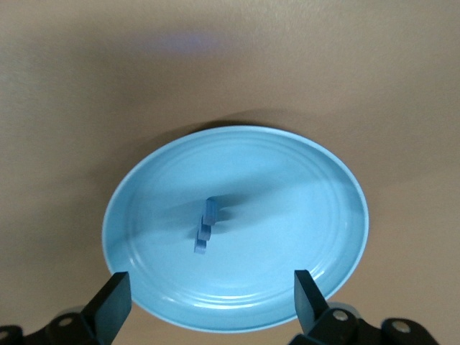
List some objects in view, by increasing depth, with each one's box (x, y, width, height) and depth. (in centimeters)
- small blue plastic block: [198, 217, 13, 24]; 19.8 cm
- small blue plastic block: [202, 198, 15, 28]; 20.1 cm
- small blue plastic block: [194, 231, 12, 23]; 20.3 cm
- light blue plate: [103, 126, 266, 207]; 22.4 cm

